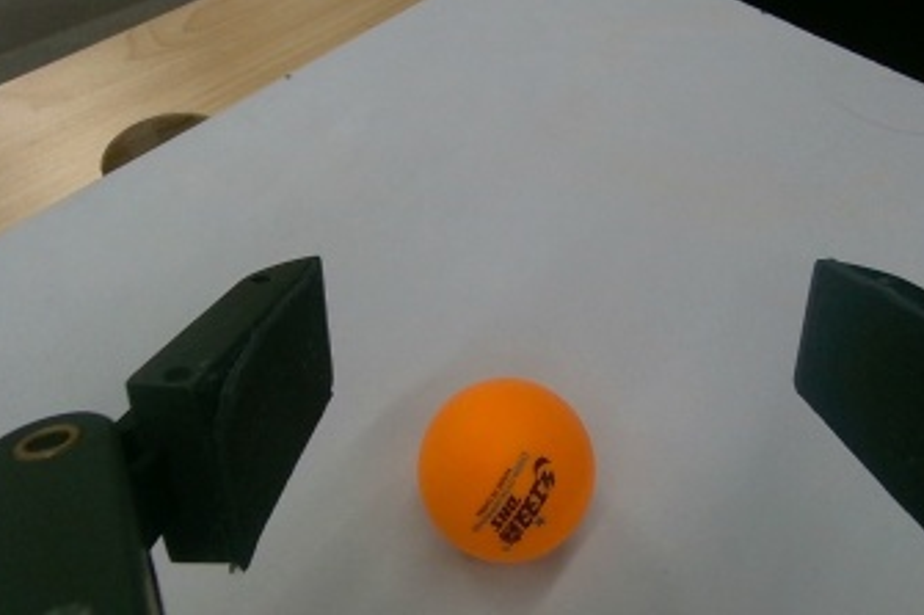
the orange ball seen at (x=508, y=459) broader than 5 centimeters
No.
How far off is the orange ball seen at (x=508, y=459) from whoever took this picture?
12.1 centimeters.
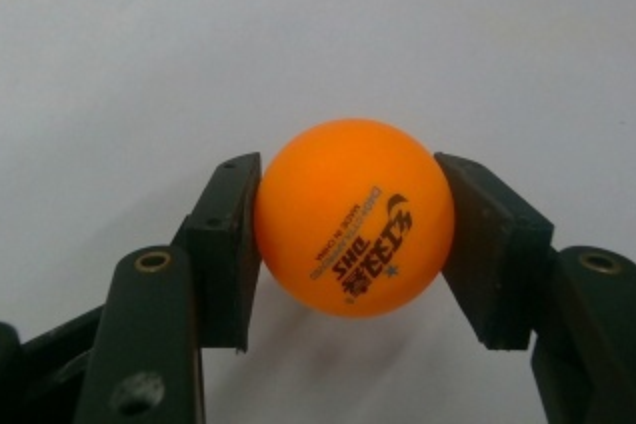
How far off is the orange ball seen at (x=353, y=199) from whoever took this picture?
8.2 centimeters.
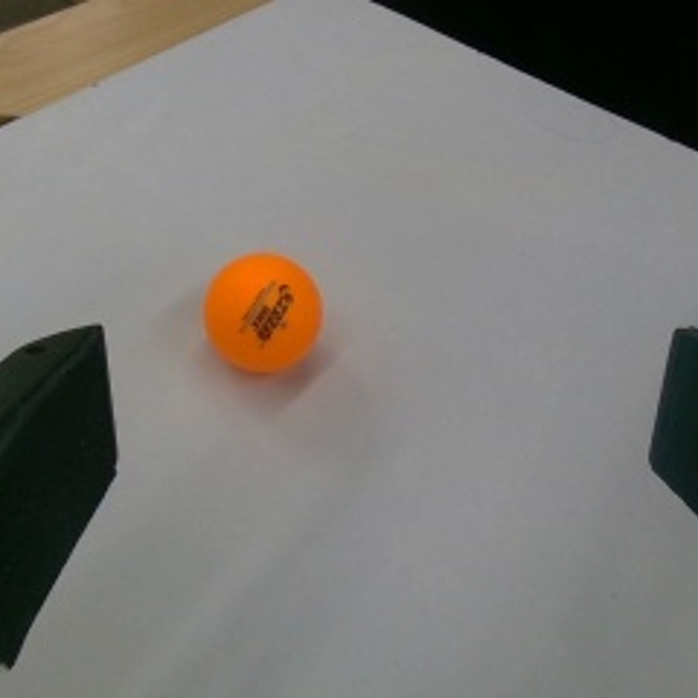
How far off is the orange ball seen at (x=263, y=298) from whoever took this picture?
19.8 centimeters.
